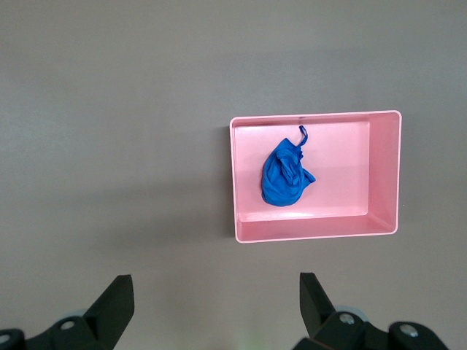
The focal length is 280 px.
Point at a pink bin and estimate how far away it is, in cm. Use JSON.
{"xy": [383, 175], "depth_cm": 57.9}
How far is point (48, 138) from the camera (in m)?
0.602
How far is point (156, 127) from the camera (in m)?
0.604
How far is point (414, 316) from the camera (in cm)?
67.5
